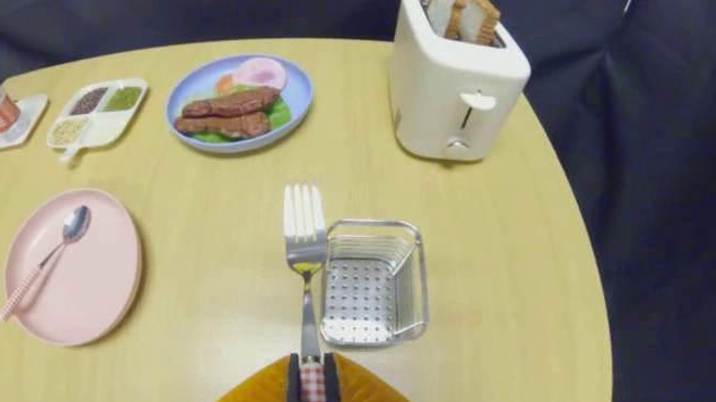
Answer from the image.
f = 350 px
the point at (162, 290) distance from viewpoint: 308 mm
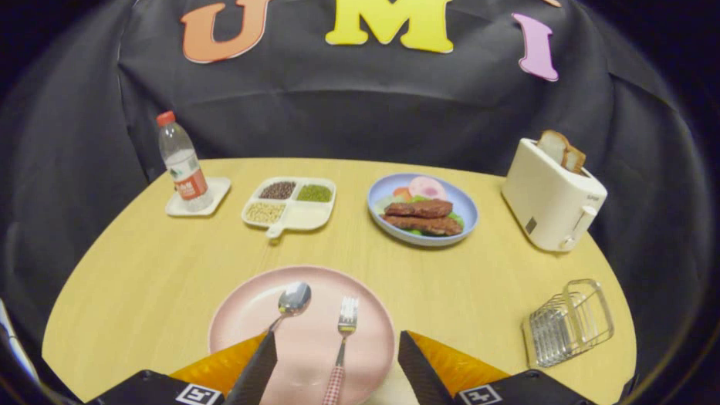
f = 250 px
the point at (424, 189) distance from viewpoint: 490 mm
